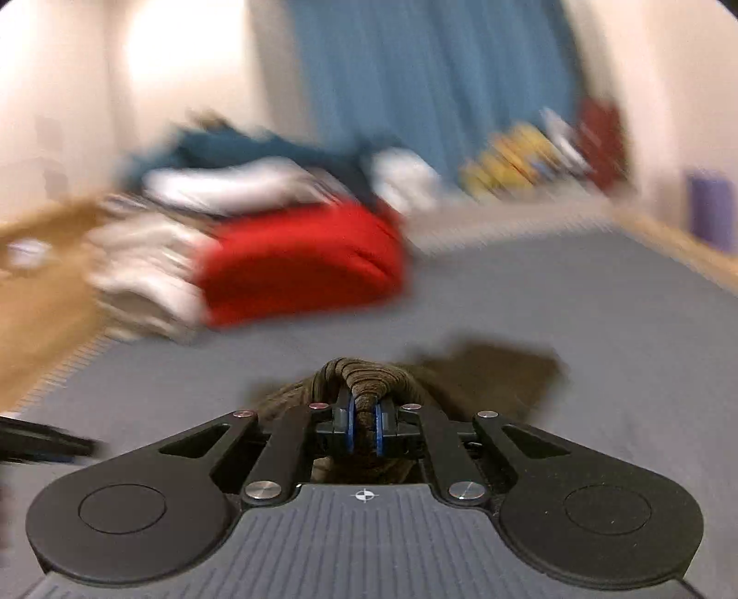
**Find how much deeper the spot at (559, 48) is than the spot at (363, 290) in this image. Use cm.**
45.4 centimeters

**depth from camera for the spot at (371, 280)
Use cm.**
83.6 centimeters

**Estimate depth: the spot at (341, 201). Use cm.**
101.9 centimeters

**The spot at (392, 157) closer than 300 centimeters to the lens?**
yep

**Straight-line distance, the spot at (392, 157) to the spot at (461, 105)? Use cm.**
70.1 centimeters

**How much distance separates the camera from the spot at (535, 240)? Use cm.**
110.4 centimeters

